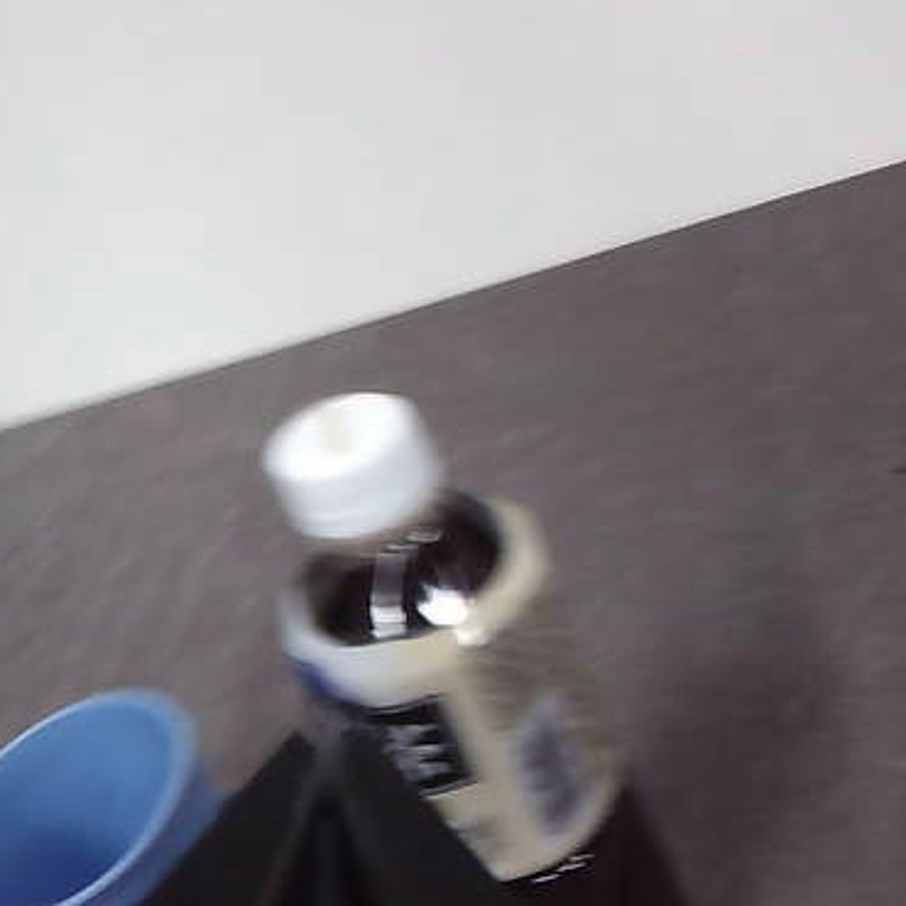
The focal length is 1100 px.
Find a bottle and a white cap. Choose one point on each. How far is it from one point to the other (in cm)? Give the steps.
Bottle: at (424, 635), depth ≈ 22.9 cm
White cap: at (353, 464), depth ≈ 22.6 cm
Offset across the image ≈ 3.9 cm
Depth offset = 22.9 − 22.6 = 0.3 cm
Straight-line distance = √(offset across the image² + depth offset²) = √(3.9² + 0.3²) = 3.9 cm
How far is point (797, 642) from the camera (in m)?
0.403
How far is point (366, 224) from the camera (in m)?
0.725
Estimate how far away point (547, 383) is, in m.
0.609
